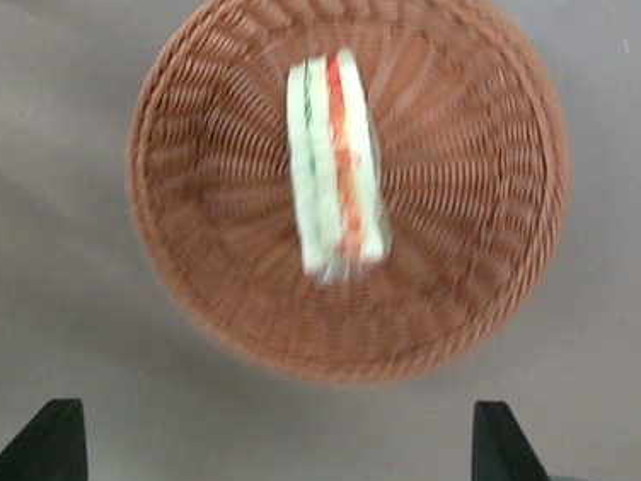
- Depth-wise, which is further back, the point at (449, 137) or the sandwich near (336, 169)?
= point at (449, 137)
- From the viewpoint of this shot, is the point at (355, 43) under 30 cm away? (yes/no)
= no
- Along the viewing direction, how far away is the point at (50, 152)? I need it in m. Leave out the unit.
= 0.501
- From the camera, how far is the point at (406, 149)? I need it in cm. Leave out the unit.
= 46.5
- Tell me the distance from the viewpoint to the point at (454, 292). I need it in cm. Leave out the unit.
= 48.2
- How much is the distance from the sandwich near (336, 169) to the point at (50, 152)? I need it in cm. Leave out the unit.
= 24.2
